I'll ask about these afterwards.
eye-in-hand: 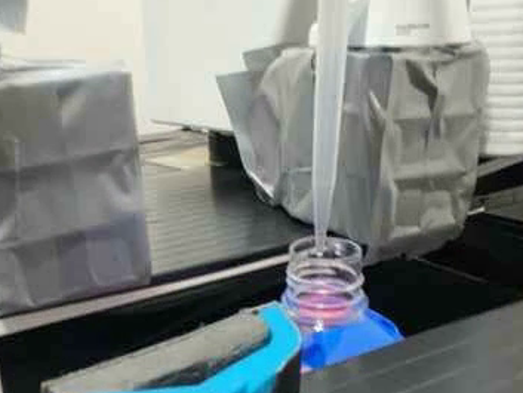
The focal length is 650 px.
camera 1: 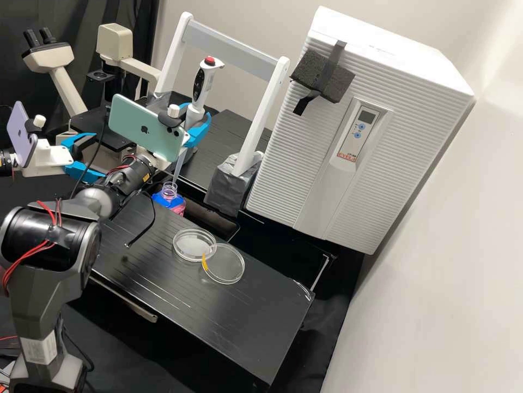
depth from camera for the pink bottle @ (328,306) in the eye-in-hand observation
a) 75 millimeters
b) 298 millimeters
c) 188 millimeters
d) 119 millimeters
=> b)
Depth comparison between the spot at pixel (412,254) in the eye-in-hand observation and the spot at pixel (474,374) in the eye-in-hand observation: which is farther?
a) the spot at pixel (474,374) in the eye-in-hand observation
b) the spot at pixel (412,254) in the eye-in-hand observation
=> b)
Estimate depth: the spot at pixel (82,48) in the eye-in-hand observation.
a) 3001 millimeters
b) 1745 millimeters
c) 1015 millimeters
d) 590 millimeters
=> c)
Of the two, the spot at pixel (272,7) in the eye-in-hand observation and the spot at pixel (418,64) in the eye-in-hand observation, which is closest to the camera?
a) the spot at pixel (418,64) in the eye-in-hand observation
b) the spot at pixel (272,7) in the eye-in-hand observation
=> a)
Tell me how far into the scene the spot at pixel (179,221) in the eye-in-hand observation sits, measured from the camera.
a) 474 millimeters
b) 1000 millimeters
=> a)
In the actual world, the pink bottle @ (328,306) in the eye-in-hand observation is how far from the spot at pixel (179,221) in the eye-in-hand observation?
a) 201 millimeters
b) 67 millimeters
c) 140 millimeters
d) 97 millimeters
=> a)
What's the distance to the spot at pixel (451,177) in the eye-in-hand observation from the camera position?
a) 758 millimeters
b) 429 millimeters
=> b)
